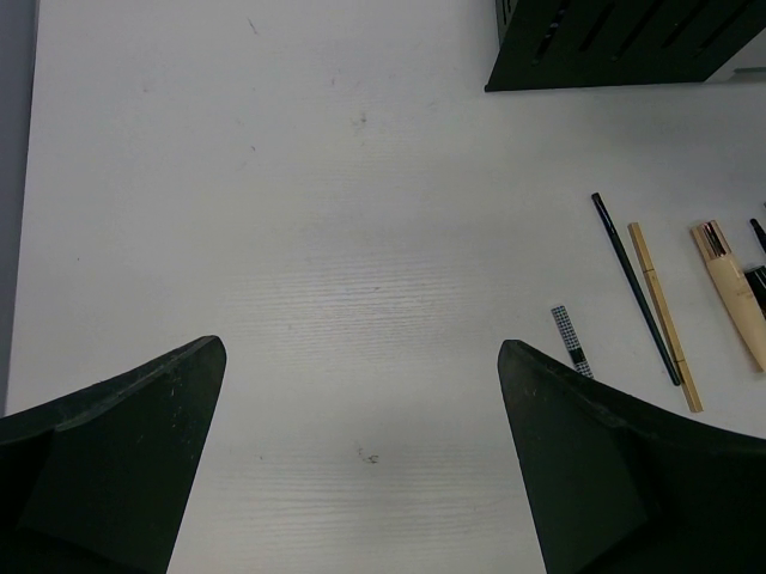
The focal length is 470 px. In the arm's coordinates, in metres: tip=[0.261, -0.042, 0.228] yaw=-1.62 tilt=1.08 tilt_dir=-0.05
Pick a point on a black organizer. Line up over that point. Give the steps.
Black organizer: at (622, 42)
Going straight down, the gripper lands at: (370, 371)
Error right in the image: about 0.184 m
Error up in the image: about 0.235 m
Image right, in the arm's axes = (cos(yaw), sin(yaw)) = (cos(-1.62), sin(-1.62)) = (-0.049, -0.999)
Image up, in the arm's axes = (-sin(yaw), cos(yaw)) = (0.999, -0.049)
Move = error right * image right + error up * image up = 0.184 * (-0.049, -0.999) + 0.235 * (0.999, -0.049) = (0.226, -0.195) m
New position = tip + move = (0.261, -0.042) + (0.226, -0.195) = (0.487, -0.237) m
Length of the move = sqrt(0.226^2 + (-0.195)^2) = 0.298 m
Lined up before the move (within 0.02 m)? 0.298 >= 0.02, so no
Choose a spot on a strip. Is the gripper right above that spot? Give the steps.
Strip: at (571, 339)
Going straight down, the gripper lands at: (370, 371)
Error right in the image: about 0.155 m
Error up in the image: about 0.025 m
Image right, in the arm's axes = (cos(yaw), sin(yaw)) = (cos(-1.62), sin(-1.62)) = (-0.049, -0.999)
Image up, in the arm's axes = (-sin(yaw), cos(yaw)) = (0.999, -0.049)
Move = error right * image right + error up * image up = 0.155 * (-0.049, -0.999) + 0.025 * (0.999, -0.049) = (0.017, -0.156) m
New position = tip + move = (0.261, -0.042) + (0.017, -0.156) = (0.278, -0.198) m
Length of the move = sqrt(0.017^2 + (-0.156)^2) = 0.157 m
Lined up (within 0.02 m)? 0.157 >= 0.02, so no
